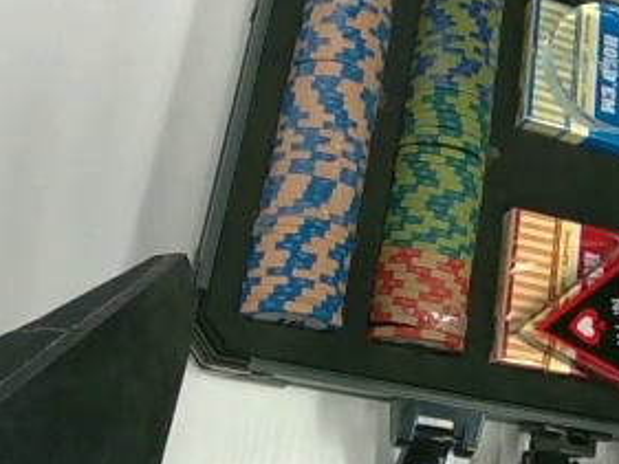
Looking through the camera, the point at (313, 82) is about 14 in away.
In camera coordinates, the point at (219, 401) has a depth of 15 in.
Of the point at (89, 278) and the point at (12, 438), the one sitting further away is the point at (89, 278).
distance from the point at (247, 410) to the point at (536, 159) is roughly 7 in
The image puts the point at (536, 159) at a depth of 15 in.
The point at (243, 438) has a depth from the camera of 15 in.
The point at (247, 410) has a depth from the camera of 15 in.
